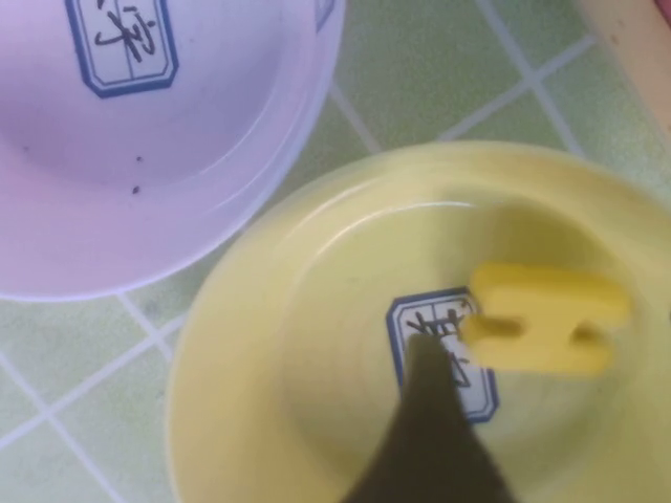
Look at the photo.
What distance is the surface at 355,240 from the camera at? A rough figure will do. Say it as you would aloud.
seventeen centimetres
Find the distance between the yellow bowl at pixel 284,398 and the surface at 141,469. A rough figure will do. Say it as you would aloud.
five centimetres
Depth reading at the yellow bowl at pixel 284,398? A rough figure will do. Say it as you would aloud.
eighteen centimetres
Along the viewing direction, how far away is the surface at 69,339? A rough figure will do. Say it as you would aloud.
nineteen centimetres
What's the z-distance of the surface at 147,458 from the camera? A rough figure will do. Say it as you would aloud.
nineteen centimetres
